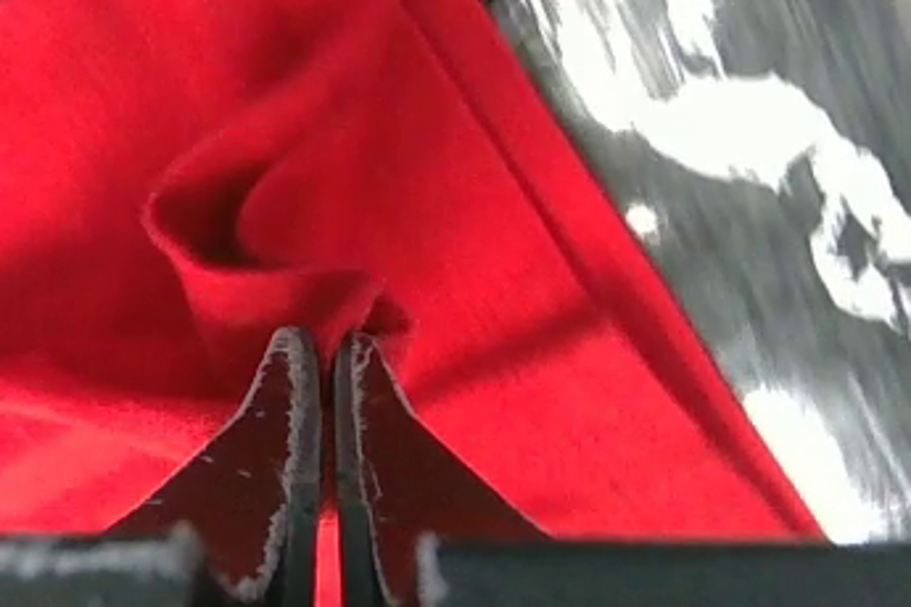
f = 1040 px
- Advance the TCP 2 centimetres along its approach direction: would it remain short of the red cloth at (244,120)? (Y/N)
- Y
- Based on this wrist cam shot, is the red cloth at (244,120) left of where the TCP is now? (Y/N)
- Y
